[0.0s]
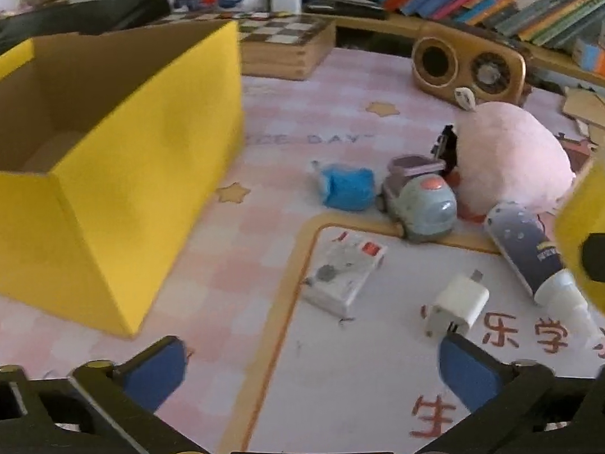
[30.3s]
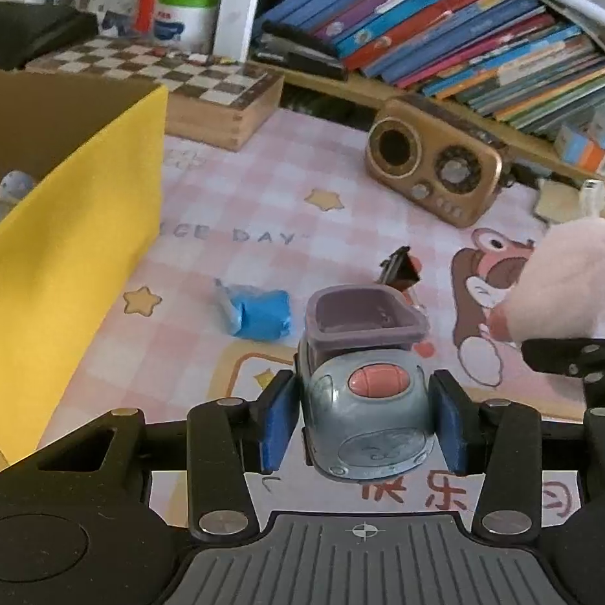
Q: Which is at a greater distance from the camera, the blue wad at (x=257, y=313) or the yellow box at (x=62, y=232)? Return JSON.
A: {"result": "blue wad"}
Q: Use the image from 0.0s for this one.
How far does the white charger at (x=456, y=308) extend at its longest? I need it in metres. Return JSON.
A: {"result_m": 0.040}
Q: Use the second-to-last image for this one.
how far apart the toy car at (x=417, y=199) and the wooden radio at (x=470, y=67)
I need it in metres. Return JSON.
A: {"result_m": 0.231}
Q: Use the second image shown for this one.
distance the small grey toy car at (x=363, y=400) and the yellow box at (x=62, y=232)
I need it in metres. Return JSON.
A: {"result_m": 0.161}
